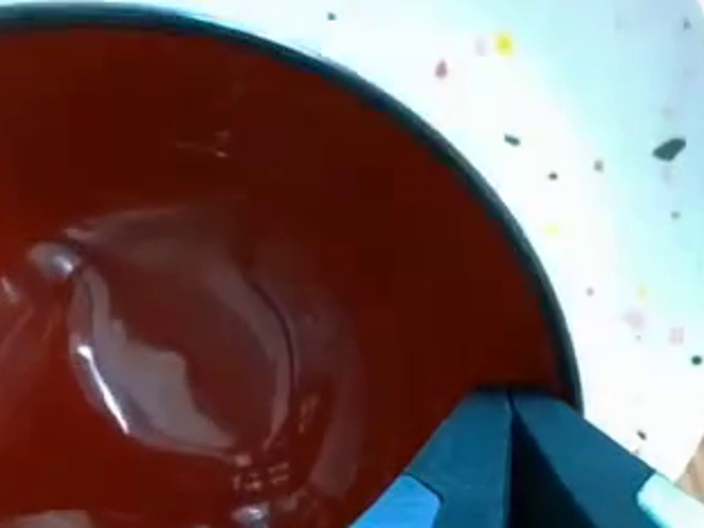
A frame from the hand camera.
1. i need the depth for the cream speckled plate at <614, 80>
15.0 cm
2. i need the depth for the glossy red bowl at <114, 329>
14.7 cm
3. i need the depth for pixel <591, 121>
15.3 cm
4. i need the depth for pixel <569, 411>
8.9 cm
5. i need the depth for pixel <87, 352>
14.7 cm
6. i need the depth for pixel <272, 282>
14.5 cm
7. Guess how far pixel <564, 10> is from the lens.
14.8 cm
